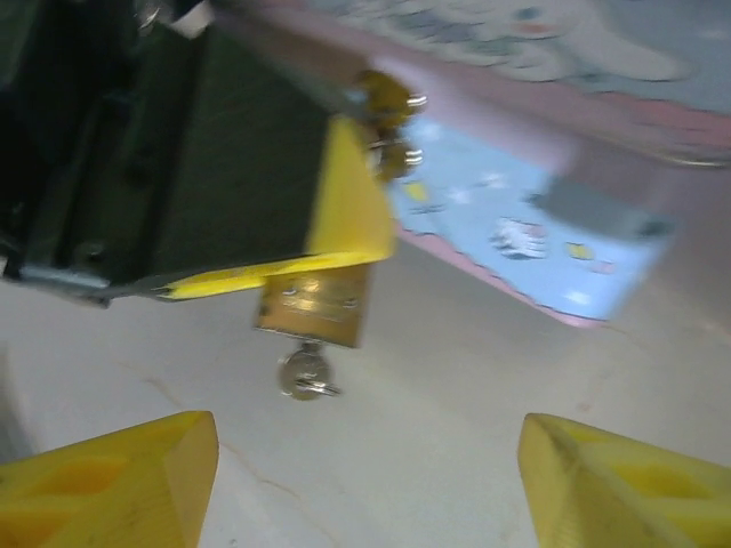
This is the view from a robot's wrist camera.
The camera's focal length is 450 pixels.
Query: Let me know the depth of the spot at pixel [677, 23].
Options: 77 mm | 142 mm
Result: 142 mm
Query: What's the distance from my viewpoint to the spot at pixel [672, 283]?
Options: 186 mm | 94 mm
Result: 186 mm
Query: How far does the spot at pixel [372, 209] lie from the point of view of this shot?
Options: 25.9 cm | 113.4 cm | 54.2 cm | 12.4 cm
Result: 12.4 cm
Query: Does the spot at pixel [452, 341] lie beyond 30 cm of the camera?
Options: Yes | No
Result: No
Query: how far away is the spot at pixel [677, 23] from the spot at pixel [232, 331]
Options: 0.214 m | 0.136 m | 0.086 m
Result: 0.214 m
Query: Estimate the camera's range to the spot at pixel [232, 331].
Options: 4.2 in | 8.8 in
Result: 8.8 in
